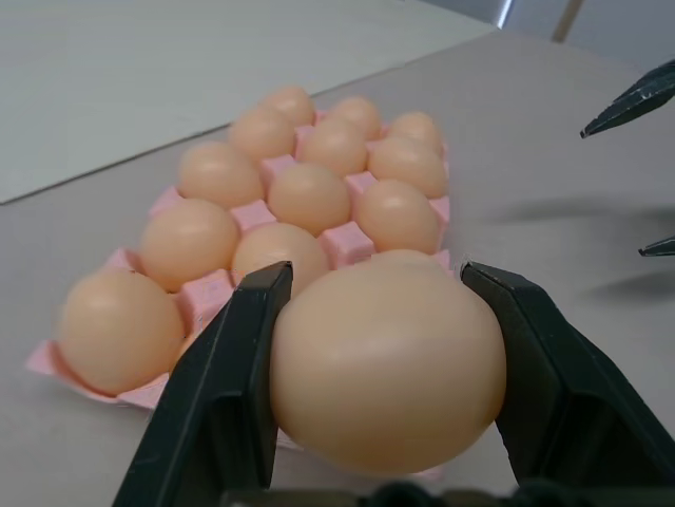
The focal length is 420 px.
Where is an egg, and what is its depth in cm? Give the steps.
Position in the image: (120, 326)
Edge pixels: (86, 278), (148, 381)
Span in pixels = √((148 - 86)² + (381 - 278)²) = 120 px
Actual span ≈ 4.0 cm
Depth = focal length × actual span / span in pixels = 420 × 4.0 / 120 = 14.0 cm
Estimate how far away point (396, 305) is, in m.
0.071
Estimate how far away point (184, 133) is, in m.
0.297
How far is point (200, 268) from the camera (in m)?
0.161
